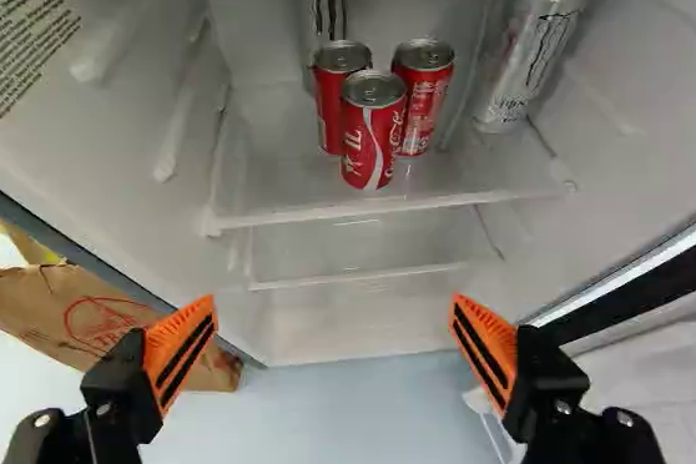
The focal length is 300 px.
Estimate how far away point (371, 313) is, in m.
0.630
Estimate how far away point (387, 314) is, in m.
0.628
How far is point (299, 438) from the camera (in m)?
0.528
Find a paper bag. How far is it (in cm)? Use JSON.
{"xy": [59, 308], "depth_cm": 43.6}
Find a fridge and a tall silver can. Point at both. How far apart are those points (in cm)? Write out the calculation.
Fridge: pixel (152, 149), depth: about 23.6 cm
Tall silver can: pixel (546, 0), depth: about 24.1 cm
Gap in the image plane: about 34.5 cm
Depth gap = 24.1 - 23.6 = 0.5 cm
Distance = sqrt(gap in the image plane^2 + depth gap^2) = sqrt(34.5^2 + 0.5^2) = 34.5 cm
